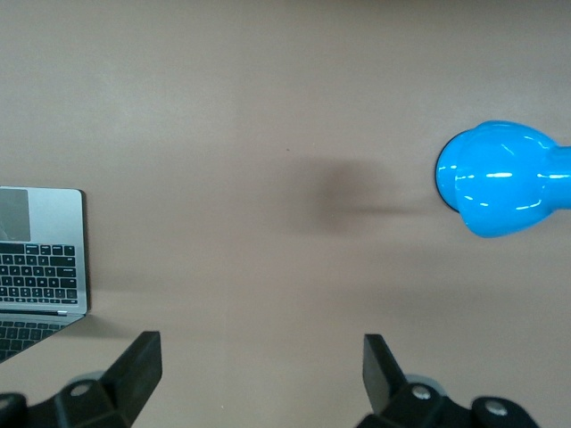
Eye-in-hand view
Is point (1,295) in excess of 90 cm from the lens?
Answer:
Nope.
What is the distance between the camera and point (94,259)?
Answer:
56.9 cm.
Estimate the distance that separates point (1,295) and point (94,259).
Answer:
16.4 cm.
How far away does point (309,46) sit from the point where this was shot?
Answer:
52.6 cm.
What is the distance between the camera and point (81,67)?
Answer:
52.5 cm.
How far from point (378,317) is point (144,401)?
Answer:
51.5 cm.
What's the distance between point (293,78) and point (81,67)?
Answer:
32.5 cm.
